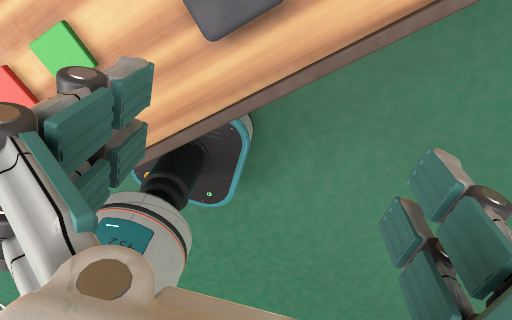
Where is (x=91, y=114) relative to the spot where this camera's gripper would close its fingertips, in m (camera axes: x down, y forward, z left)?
(-0.009, -0.055, 0.057)

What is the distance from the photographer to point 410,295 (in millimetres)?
123

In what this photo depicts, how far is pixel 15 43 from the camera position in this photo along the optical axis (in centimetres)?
54.2

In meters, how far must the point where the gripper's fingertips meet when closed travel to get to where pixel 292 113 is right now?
1.24

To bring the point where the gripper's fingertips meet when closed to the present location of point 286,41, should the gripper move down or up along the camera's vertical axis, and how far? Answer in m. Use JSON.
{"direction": "up", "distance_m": 0.177}

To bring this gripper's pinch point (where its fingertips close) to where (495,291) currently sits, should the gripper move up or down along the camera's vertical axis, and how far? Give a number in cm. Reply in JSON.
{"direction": "down", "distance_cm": 4.4}

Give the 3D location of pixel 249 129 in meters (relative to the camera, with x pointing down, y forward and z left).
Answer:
(-0.119, 1.263, 0.025)

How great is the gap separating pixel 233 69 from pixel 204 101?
0.08 m

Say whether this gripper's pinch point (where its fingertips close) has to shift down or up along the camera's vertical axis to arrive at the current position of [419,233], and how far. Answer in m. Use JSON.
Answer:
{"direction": "down", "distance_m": 0.034}

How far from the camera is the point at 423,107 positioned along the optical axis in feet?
4.24

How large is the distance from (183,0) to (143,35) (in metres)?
0.11

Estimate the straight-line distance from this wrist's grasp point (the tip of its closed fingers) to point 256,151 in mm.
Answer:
1329

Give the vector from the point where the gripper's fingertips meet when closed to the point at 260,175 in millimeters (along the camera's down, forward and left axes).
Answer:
(77, 1393, -11)

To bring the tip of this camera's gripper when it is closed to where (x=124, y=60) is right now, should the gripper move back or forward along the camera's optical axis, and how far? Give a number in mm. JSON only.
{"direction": "back", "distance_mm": 25}

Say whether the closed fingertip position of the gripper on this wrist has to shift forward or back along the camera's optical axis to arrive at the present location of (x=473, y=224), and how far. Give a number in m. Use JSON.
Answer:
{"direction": "back", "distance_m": 0.046}

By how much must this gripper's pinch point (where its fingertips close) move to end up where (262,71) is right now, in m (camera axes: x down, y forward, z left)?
(-0.139, 0.374, -0.001)

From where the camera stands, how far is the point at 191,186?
1117 millimetres

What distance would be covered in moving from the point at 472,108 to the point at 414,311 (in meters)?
1.43

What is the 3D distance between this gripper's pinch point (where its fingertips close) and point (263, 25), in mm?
392

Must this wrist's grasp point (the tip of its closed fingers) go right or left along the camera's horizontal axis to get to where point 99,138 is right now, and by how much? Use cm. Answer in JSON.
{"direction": "left", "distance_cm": 6.0}
